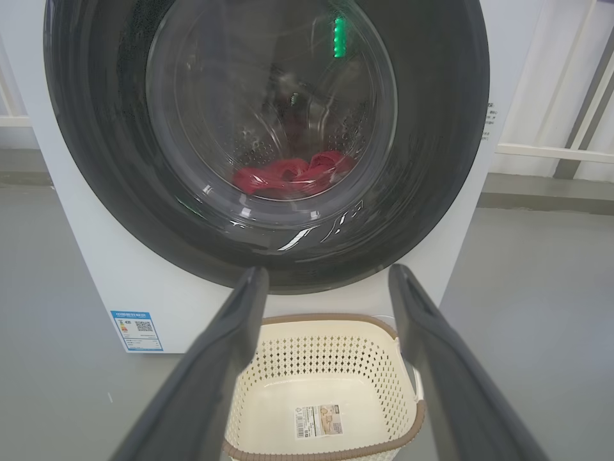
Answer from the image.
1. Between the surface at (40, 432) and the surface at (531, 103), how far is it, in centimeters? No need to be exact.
approx. 183 cm
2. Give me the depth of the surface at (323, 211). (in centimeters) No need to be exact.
approx. 47 cm
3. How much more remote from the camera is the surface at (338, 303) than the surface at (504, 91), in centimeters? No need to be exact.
approx. 18 cm
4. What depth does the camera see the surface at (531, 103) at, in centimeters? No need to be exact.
approx. 126 cm
